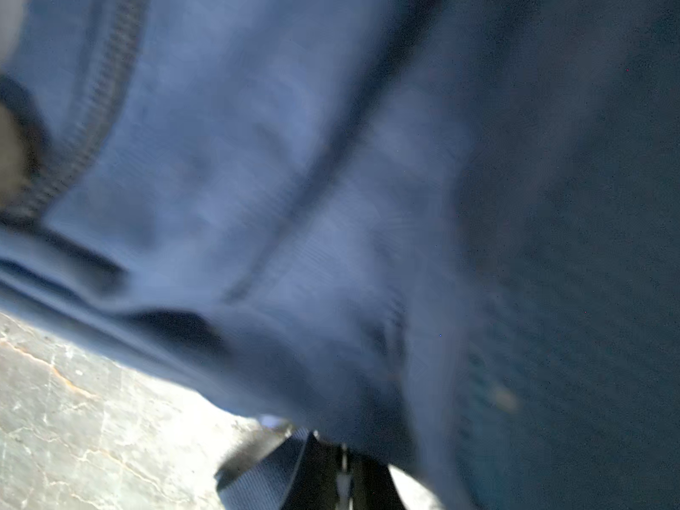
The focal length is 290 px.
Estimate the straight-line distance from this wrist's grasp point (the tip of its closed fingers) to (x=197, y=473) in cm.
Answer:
13.1

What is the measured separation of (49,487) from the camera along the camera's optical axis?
18.6cm

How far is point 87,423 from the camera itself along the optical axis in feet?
0.58

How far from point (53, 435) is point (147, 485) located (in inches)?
2.66

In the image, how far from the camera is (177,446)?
0.17 metres

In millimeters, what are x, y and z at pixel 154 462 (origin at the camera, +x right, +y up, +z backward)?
(-111, -116, -172)

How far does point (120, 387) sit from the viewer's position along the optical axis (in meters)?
0.17

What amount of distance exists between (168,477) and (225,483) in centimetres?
3.8

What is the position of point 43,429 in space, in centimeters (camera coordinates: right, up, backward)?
(-18.5, -10.3, -18.1)

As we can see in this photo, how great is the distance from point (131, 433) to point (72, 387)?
0.04 m

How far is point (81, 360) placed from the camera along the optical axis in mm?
171

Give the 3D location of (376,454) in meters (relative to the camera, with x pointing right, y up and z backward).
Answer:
(0.012, -0.059, -0.091)

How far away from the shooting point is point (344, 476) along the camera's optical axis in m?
0.07

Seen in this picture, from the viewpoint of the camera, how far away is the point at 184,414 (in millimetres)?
165

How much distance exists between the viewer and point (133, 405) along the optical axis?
0.557 ft

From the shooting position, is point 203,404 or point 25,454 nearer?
point 203,404

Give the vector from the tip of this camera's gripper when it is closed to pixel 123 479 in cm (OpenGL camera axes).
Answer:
(-13.3, -7.9, -8.2)

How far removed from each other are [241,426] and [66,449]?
0.12 m

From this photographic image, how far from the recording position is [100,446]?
0.18 meters

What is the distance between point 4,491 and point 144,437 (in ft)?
0.39

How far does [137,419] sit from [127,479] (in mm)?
40
